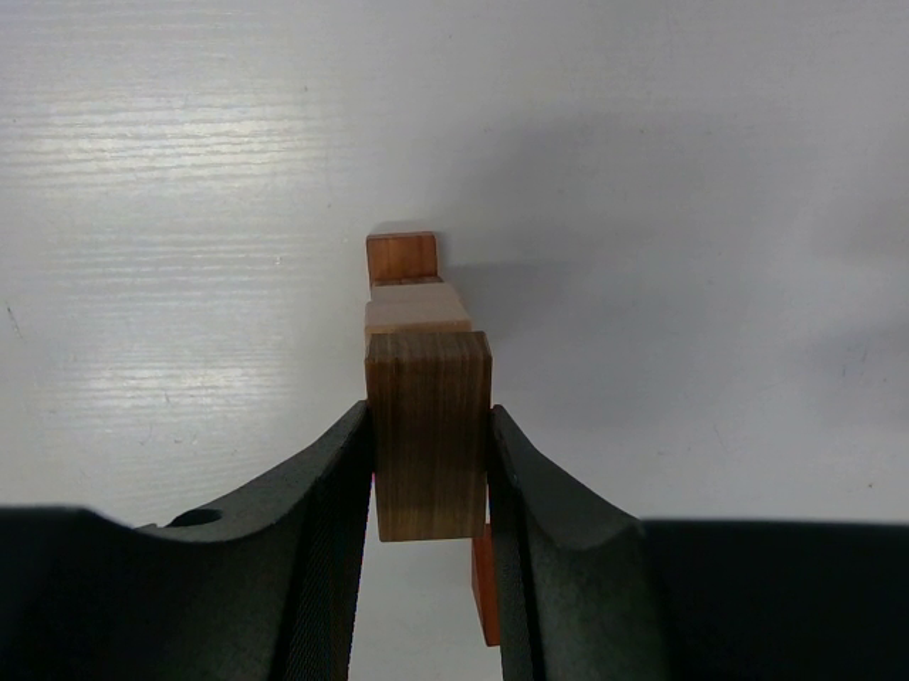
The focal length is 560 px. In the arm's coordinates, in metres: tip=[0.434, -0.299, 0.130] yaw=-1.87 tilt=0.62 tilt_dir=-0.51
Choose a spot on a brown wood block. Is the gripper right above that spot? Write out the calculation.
Brown wood block: pixel (428, 380)
Spot straight below the gripper: (430, 409)
Offset right in the image ~ -0.001 m
Offset up in the image ~ 0.011 m
Image right, in the arm's axes = (cos(yaw), sin(yaw)) = (cos(-1.87), sin(-1.87)) = (-0.295, -0.956)
Image up, in the arm's axes = (-sin(yaw), cos(yaw)) = (0.956, -0.295)
Move = offset right * image right + offset up * image up = -0.001 * (-0.295, -0.956) + 0.011 * (0.956, -0.295) = (0.011, -0.002) m
Goal = tip + move = (0.434, -0.299) + (0.011, -0.002) = (0.445, -0.301) m
Length of the move = sqrt(0.011**2 + (-0.002)**2) = 0.011 m
Lined up (within 0.02 m)? 0.011 < 0.02, so yes
